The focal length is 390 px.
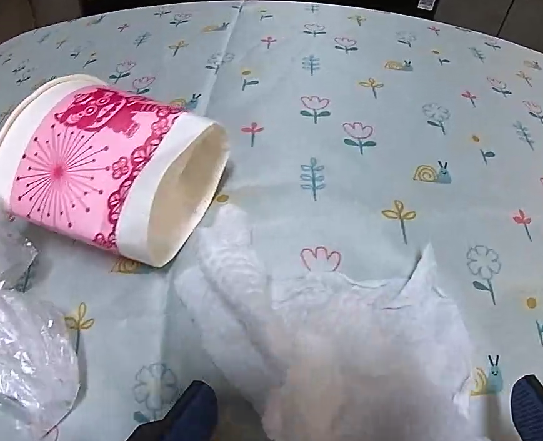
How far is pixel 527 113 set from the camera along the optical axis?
20.2cm

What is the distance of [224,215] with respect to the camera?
0.508 ft

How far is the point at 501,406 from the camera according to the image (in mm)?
104

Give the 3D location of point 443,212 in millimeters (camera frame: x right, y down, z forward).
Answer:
(74, -5, 154)

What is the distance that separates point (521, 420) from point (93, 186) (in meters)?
0.157

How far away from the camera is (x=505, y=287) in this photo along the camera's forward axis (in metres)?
0.132

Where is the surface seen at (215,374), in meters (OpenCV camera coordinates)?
(-0.020, 0.049, 0.118)

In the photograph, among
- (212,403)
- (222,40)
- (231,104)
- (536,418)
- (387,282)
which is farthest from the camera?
(222,40)

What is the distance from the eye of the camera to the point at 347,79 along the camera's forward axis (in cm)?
21.2

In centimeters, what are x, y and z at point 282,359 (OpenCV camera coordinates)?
(0.2, 4.3, 11.4)

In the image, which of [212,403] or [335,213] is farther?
[335,213]

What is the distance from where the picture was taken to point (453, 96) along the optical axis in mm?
207

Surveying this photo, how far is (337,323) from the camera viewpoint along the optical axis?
0.408ft

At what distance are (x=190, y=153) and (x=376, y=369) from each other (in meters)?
0.095

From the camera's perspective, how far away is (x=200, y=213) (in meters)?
0.155

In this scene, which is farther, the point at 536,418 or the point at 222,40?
the point at 222,40

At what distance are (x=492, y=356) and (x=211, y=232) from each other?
11.6 cm

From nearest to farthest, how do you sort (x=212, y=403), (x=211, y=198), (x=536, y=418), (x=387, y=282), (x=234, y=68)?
(x=536, y=418), (x=212, y=403), (x=387, y=282), (x=211, y=198), (x=234, y=68)

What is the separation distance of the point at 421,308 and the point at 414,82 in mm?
149

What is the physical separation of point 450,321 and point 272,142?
112 millimetres

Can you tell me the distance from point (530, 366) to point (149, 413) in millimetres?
138

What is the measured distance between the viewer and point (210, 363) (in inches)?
4.75
